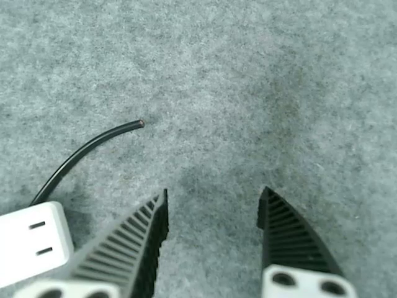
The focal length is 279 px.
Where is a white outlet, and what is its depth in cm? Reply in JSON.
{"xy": [28, 245], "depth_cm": 11.3}
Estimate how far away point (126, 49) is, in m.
0.149
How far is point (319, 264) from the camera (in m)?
0.079
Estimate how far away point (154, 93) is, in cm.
14.7
